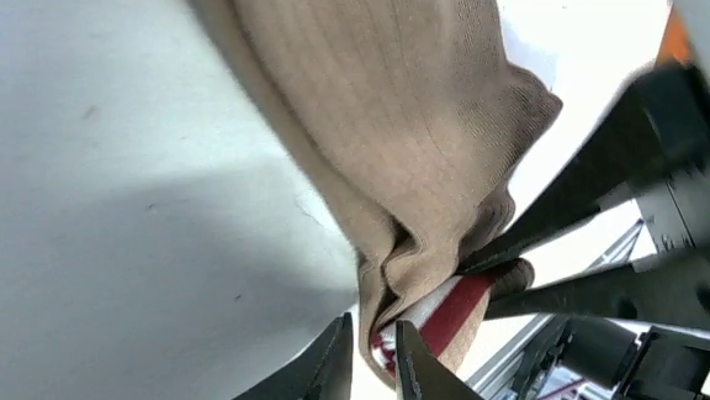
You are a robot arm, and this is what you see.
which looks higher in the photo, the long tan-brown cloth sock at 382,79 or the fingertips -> the long tan-brown cloth sock at 382,79
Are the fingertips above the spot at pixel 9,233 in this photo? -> no
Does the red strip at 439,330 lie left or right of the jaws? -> right
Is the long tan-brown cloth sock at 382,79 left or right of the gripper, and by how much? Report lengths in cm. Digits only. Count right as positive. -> 0.3
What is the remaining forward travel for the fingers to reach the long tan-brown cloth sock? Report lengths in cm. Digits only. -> 3.4
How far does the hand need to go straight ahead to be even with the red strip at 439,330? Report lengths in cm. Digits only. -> 0.9
